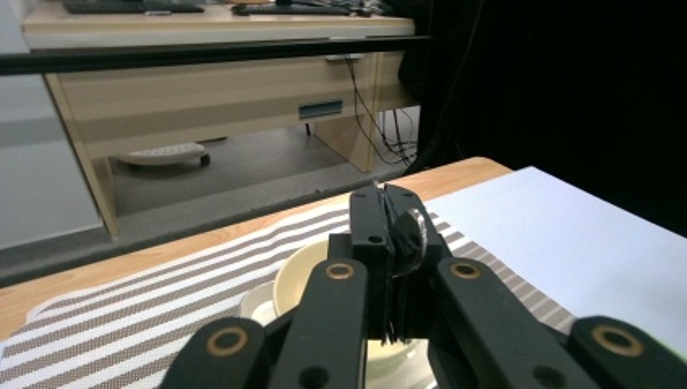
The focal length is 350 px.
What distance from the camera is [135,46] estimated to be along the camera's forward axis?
3.316 ft

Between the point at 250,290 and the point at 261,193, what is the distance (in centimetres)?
132.4

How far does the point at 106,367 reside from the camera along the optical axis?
0.881 feet

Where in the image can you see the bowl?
(303, 271)

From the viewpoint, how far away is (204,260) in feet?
1.243

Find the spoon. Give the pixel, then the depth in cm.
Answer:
(415, 235), 8.2 cm

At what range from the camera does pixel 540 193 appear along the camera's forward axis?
0.533 m

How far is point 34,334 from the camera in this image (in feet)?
0.950

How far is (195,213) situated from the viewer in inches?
57.23

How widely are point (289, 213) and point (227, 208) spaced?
110.8cm

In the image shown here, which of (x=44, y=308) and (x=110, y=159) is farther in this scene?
(x=110, y=159)

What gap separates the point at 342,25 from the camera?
1.281 meters

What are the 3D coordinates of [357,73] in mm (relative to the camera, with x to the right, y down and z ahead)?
(57, -532, 1546)

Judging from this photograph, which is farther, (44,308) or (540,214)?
(540,214)

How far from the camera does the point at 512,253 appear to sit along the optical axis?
409mm

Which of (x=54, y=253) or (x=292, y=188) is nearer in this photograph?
(x=54, y=253)

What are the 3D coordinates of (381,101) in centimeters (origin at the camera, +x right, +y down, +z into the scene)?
(18.0, -44.9, 169.4)

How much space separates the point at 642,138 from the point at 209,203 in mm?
1524

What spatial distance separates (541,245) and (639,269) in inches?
4.06
